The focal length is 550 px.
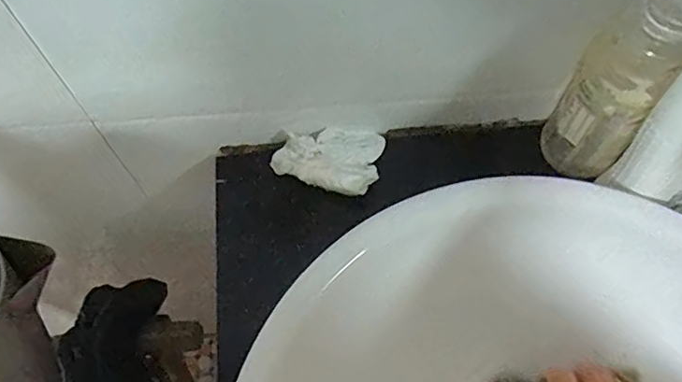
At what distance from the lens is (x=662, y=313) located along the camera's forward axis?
1.505 ft

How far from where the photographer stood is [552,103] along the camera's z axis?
511 mm

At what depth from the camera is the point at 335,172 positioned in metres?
0.51

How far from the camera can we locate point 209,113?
49.3 cm

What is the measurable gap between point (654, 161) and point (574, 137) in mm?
80

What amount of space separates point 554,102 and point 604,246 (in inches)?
5.44

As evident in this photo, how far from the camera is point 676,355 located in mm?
460

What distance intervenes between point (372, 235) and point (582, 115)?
7.62 inches

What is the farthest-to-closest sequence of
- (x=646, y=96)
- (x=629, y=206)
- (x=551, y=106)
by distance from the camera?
(x=551, y=106), (x=629, y=206), (x=646, y=96)

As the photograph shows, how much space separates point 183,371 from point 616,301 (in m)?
0.46

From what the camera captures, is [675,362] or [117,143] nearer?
[675,362]

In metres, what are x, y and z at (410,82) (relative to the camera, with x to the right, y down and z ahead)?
(0.059, -0.092, 0.476)

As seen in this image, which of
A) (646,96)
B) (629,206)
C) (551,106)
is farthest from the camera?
(551,106)

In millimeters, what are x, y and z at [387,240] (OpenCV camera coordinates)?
(37, 39, 437)

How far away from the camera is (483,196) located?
1.463 feet

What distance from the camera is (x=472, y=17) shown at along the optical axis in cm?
42.7

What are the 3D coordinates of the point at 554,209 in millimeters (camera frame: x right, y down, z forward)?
(174, 15, 456)

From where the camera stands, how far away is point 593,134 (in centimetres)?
45.5

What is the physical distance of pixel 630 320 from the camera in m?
0.47

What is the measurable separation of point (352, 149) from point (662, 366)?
0.33 meters

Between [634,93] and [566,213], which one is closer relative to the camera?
[634,93]

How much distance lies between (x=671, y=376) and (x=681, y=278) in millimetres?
90

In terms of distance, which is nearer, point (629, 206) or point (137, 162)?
point (629, 206)
